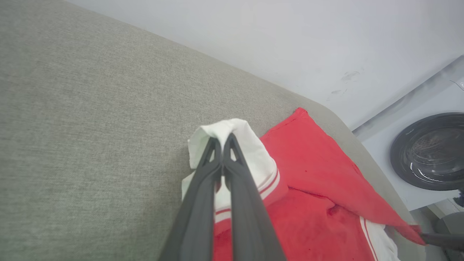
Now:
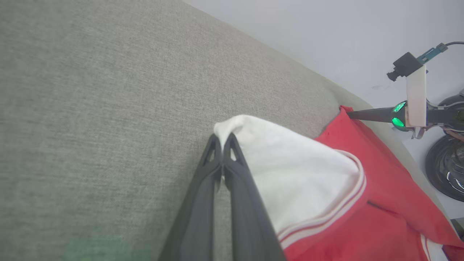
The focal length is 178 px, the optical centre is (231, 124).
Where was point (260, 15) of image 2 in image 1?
[220, 36]
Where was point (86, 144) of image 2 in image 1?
[47, 152]
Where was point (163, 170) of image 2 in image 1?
[110, 170]
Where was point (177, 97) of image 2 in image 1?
[126, 113]
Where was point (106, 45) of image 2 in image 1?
[66, 76]
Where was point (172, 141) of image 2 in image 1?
[119, 148]
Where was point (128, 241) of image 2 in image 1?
[79, 221]
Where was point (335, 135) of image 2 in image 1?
[278, 136]
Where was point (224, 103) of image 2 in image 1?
[170, 116]
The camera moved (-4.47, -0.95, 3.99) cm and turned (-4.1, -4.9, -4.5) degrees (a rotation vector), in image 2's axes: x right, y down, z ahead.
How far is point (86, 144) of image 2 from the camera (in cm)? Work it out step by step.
Match in image 1: (47, 152)
Lens distortion: too large to triangulate
Estimated depth ~ 9.5 cm
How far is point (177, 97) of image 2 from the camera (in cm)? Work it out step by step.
Match in image 1: (126, 113)
Lens distortion: small
Corrected for the turn = (126, 113) rotated by (4.1, 4.9, 4.5) degrees = (146, 94)
Parallax in x = 146 - 177 = -31 px
Pixels from centre = 146 - 231 = -85 px
Depth = (focal length * move right - pixels from centre * move ahead) / parallax = (178 * (-4.47) - (-85) * 3.99) / (-31) = (-795.66 - (-339.15)) / (-31) = -456.51 / (-31) = 14.7 cm
